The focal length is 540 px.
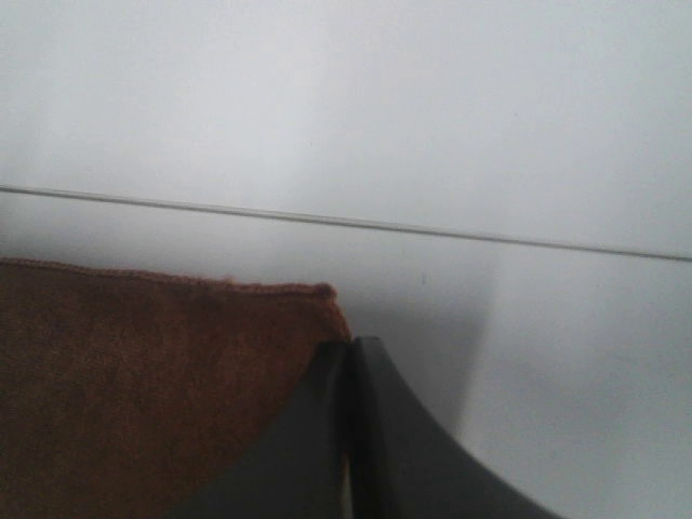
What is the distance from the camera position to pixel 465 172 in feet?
0.722

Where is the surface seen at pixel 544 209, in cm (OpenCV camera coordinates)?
(7.4, -1.2, 20.3)

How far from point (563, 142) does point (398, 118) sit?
6.9 centimetres

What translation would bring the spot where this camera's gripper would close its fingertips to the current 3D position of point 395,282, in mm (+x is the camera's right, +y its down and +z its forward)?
(19, -15, 89)

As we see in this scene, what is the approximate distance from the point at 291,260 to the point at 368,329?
45 millimetres

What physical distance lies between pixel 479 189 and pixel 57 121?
23.6 centimetres

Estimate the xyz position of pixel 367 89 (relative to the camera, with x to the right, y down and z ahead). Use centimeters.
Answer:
(1.0, -7.0, 25.0)

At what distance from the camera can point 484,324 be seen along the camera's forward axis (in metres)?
0.194

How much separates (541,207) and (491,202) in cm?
1.8

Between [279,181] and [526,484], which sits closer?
[526,484]

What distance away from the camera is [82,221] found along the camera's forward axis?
0.879 feet

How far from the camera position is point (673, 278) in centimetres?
18.1

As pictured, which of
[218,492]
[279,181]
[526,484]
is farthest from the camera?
[279,181]

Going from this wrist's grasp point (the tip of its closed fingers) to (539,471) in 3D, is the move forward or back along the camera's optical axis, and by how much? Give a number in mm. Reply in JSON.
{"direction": "forward", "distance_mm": 54}

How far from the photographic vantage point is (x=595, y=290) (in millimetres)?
187

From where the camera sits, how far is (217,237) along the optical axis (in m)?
0.242

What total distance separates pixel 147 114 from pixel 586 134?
21.3 centimetres

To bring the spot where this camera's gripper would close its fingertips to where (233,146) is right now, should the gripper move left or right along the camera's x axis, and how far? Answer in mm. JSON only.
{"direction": "left", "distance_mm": 55}

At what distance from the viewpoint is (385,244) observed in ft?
0.710

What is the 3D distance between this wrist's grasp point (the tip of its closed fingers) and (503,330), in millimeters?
90

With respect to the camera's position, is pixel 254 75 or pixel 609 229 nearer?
pixel 609 229

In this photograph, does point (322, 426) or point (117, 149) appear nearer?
point (322, 426)

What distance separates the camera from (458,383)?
0.625 feet

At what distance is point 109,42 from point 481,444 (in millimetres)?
289

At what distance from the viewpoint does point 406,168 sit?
0.229 m

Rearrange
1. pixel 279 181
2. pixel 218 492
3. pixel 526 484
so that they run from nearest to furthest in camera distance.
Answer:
pixel 218 492
pixel 526 484
pixel 279 181

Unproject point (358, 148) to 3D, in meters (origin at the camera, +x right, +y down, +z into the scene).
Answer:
(0.005, -0.041, 0.240)
